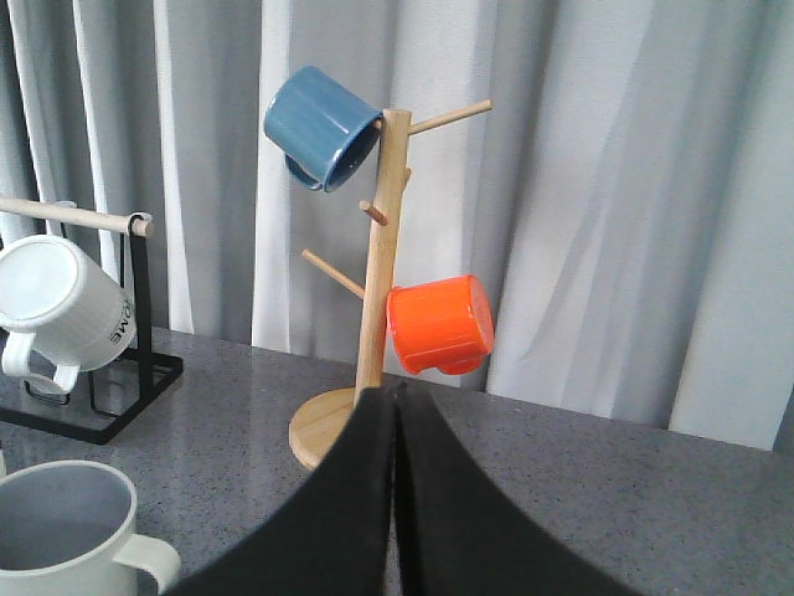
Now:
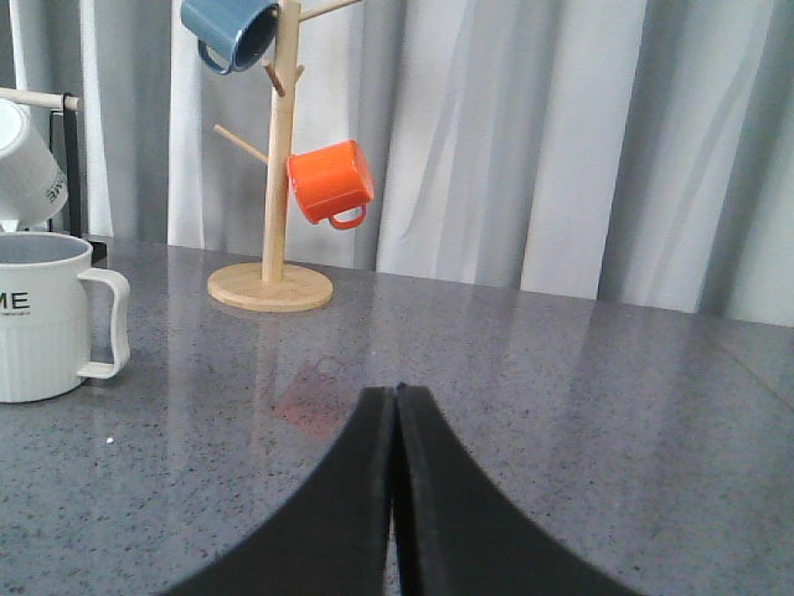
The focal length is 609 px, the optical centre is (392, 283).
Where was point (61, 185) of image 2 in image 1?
[127, 321]
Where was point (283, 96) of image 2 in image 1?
[385, 225]
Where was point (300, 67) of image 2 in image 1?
[408, 171]
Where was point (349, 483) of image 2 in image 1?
on the gripper
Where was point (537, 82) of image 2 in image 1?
[712, 180]
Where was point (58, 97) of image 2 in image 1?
[125, 220]
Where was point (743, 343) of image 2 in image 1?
out of view
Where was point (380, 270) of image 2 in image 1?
[492, 390]
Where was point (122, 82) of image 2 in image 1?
[205, 168]
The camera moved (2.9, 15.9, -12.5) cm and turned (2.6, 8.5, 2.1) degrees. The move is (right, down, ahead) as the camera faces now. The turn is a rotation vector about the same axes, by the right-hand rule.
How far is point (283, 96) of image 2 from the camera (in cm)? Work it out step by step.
In image 1: (385, 225)
Lens distortion: small
With the camera's turn undone = (385, 225) rotated by (-2.6, -8.5, -2.1) degrees = (292, 254)
Shift in y = 254 - 96 = 158 px
Pixels from centre = 254 - 283 = -29 px
Depth = (focal length * move down - pixels from centre * move ahead) / shift = (609 * 15.9 - (-29) * (-12.5)) / 158 = (9683.1 - 362.5) / 158 = 9320.6 / 158 = 59.0 cm
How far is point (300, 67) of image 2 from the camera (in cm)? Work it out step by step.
In image 1: (408, 171)
Lens distortion: small
With the camera's turn undone = (408, 171) rotated by (-2.6, -8.5, -2.1) degrees = (314, 200)
Shift in y = 200 - 67 = 133 px
Pixels from centre = 200 - 283 = -83 px
Depth = (focal length * move down - pixels from centre * move ahead) / shift = (609 * 15.9 - (-83) * (-12.5)) / 133 = (9683.1 - 1037.5) / 133 = 8645.6 / 133 = 65.0 cm
